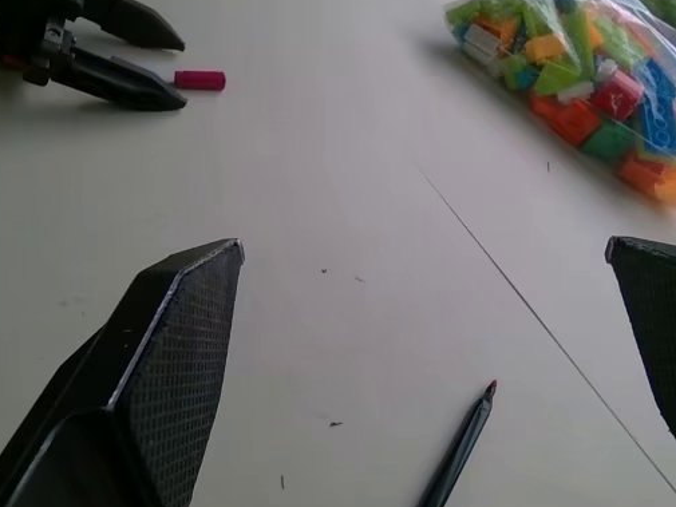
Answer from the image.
nearer item, point (481, 186) vs point (117, 126) = point (117, 126)
nearer item, point (429, 264) vs point (208, 309) = point (208, 309)
nearer item, point (503, 290) vs point (146, 311) = point (146, 311)
point (138, 476) z distance from camera (centimeters) = 6.4
est. distance point (503, 290) to point (117, 126) (centimeters) = 25.5
